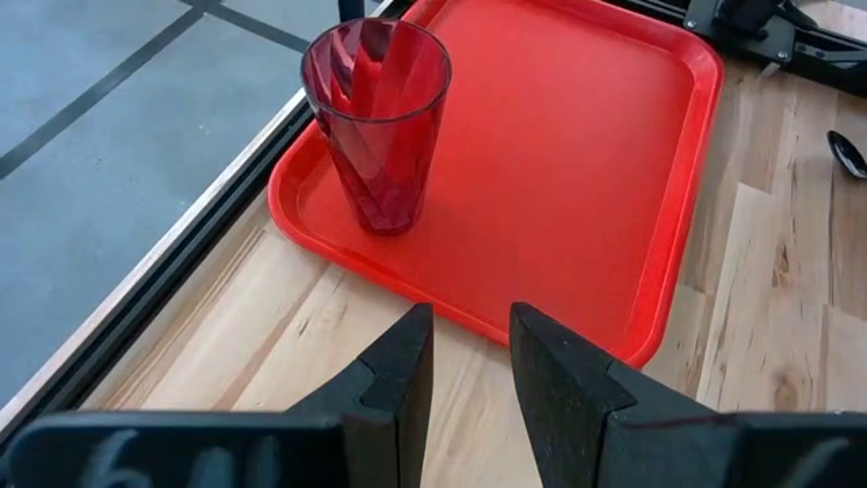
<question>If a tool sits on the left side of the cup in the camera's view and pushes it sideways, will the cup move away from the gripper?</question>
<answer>no</answer>
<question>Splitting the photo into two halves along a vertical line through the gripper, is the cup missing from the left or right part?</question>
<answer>right</answer>
